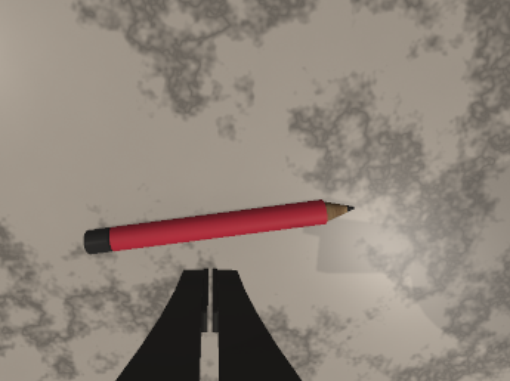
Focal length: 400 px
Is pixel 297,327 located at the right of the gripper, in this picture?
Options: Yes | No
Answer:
Yes
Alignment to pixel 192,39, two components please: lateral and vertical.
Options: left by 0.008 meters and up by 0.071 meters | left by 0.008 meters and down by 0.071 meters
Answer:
left by 0.008 meters and up by 0.071 meters
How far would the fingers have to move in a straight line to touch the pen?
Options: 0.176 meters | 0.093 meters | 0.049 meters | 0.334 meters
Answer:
0.049 meters
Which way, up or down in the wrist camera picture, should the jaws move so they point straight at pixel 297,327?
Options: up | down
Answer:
down
